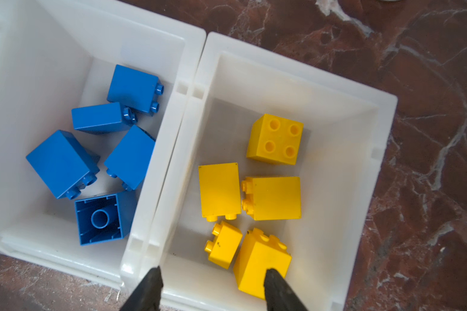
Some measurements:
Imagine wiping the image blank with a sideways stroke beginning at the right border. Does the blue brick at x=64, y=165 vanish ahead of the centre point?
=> no
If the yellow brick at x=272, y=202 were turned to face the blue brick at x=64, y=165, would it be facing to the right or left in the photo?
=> left
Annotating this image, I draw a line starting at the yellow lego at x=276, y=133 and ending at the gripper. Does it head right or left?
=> left
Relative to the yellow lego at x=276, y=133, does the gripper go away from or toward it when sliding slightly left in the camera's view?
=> away from
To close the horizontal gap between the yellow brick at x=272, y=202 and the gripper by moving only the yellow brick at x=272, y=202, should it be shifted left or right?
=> left
